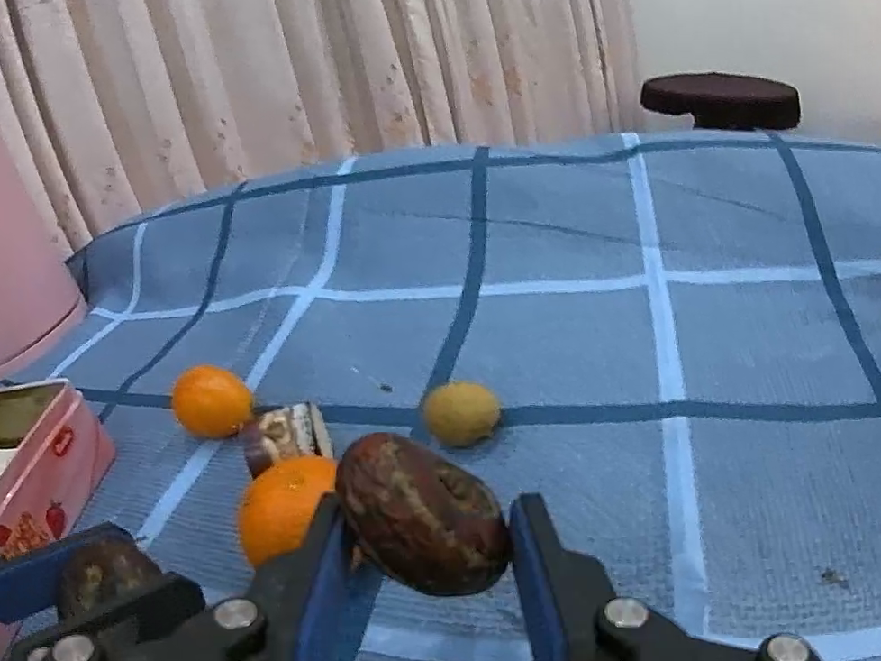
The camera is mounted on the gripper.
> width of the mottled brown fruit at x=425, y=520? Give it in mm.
approx. 26 mm
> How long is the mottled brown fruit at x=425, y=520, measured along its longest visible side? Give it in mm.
approx. 39 mm
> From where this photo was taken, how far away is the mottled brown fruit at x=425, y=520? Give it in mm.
approx. 101 mm
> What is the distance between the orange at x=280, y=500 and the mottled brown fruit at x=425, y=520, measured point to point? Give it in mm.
approx. 83 mm
